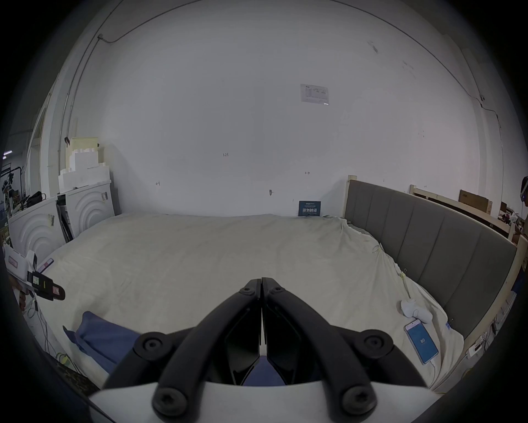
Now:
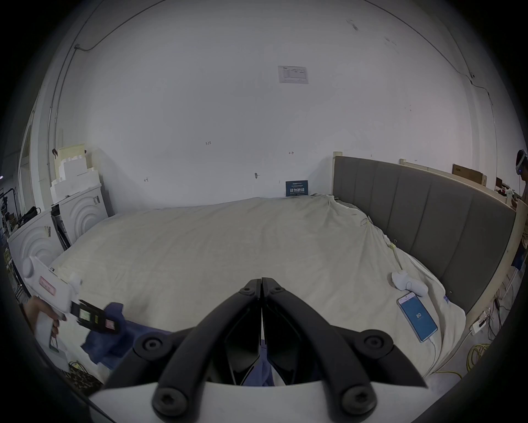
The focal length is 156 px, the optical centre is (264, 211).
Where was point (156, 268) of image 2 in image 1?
[167, 280]
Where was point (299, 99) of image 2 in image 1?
[319, 120]
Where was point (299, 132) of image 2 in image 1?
[317, 153]
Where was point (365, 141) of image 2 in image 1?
[379, 166]
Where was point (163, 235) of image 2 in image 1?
[173, 244]
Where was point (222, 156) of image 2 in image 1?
[238, 169]
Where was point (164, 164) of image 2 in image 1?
[178, 170]
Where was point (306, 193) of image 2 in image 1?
[318, 214]
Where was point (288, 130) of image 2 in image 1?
[306, 150]
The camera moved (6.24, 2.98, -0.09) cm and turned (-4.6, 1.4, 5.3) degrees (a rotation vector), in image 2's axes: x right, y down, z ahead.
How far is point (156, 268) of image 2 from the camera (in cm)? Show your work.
Same point in image 1: (167, 280)
Lens distortion: too large to triangulate
Depth ~ 46.4 cm
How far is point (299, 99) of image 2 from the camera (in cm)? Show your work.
Same point in image 1: (319, 120)
Lens distortion: too large to triangulate
Depth ~ 95.8 cm
